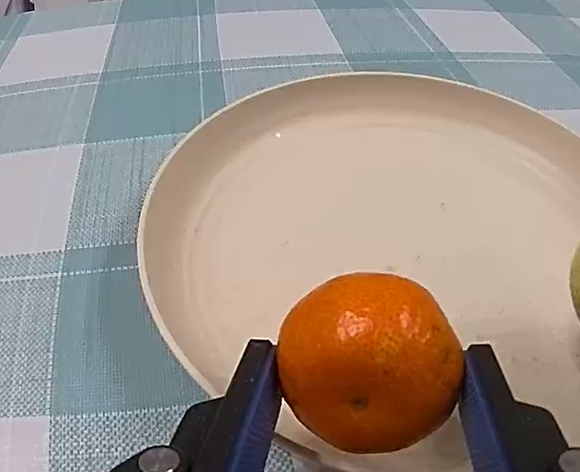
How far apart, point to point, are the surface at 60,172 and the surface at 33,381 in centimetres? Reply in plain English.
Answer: I'd say 12.2 cm.
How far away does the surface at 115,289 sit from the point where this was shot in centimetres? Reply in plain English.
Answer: Somewhere near 21.4 cm.
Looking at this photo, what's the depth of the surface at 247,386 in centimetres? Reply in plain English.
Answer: Its depth is about 8.9 cm.
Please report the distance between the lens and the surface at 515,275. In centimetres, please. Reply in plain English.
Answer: Roughly 21.1 cm.
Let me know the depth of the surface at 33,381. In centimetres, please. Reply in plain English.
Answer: It's about 18.2 cm away.
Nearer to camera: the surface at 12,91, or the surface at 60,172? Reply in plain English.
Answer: It's the surface at 60,172.
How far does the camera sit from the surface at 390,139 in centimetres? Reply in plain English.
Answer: The surface at 390,139 sits about 26.7 cm away.
